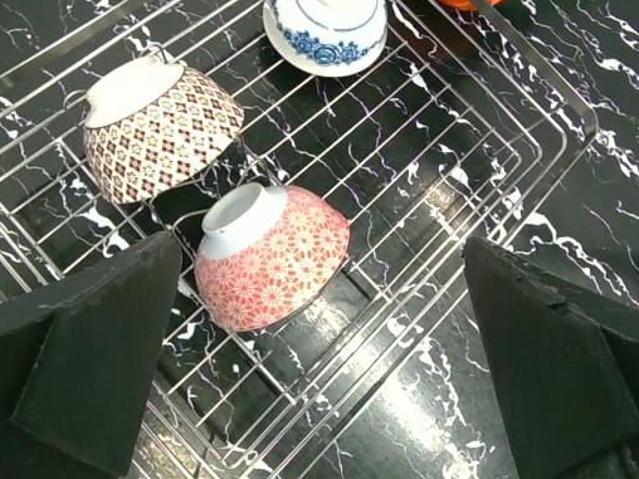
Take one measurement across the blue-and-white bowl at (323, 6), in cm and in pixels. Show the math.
Actual size ≈ 11.0 cm
Edges: (263, 15), (385, 15)
Apparent size = 385 - 263 = 122 px
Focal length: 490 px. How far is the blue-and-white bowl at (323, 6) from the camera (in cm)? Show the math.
Distance from the camera = focal length × actual size / apparent size = 490 × 11.0 / 122 = 44.2 cm
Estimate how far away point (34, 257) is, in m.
0.384
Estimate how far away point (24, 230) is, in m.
0.365
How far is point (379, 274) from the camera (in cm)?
43.5
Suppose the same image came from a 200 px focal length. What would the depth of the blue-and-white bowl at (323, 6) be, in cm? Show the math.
Distance from the camera = focal length × actual size / apparent size = 200 × 11.0 / 122 = 18.0 cm
